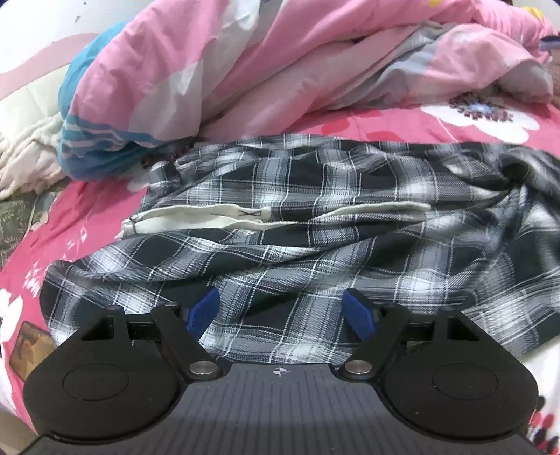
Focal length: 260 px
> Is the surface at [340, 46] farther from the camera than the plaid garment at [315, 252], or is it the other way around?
The surface at [340, 46]
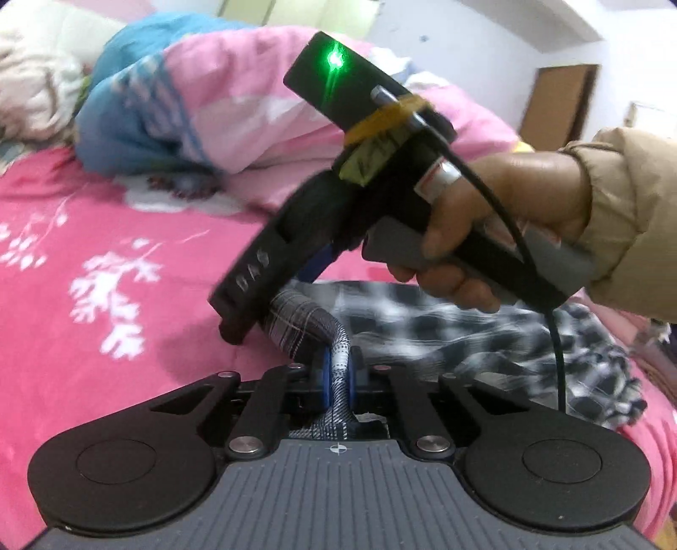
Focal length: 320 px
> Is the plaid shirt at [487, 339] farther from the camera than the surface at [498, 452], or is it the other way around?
The plaid shirt at [487, 339]
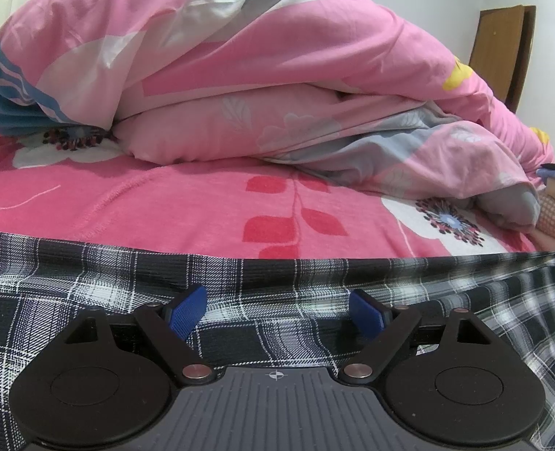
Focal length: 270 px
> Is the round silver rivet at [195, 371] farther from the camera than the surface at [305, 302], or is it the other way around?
The surface at [305, 302]
